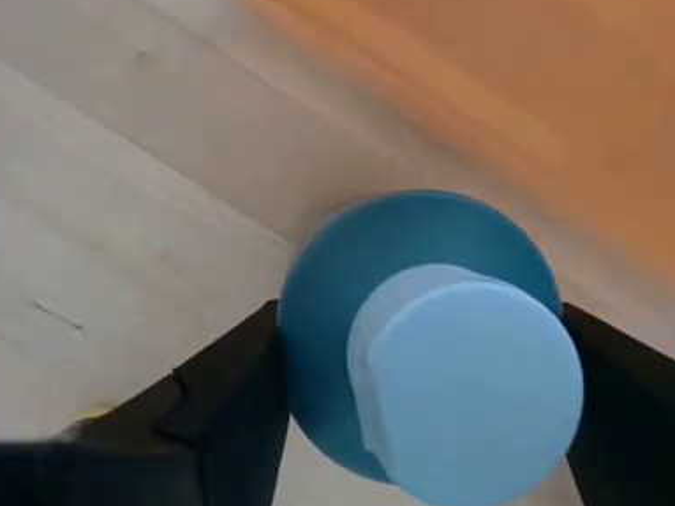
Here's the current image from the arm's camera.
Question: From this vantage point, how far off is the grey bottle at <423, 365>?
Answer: 6.5 cm

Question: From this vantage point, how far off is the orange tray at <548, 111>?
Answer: 21.6 cm

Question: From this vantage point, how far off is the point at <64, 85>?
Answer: 21.8 cm

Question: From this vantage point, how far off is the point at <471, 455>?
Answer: 6.6 cm

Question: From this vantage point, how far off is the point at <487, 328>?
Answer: 6.4 cm

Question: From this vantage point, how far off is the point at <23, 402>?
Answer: 23.4 cm

